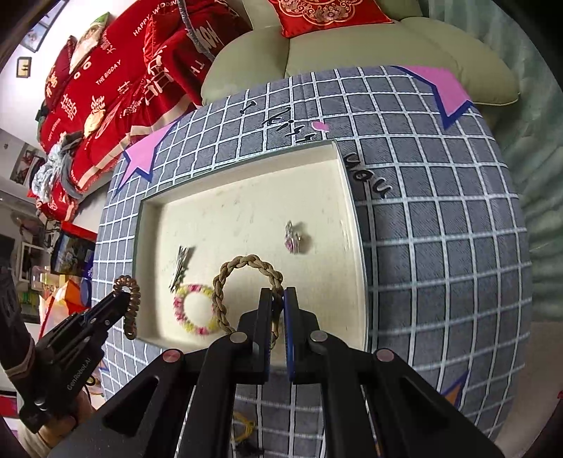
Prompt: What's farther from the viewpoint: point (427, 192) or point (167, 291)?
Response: point (167, 291)

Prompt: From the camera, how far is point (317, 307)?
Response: 7.8 inches

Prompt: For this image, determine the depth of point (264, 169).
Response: 9.6 inches

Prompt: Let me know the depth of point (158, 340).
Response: 9.5 inches

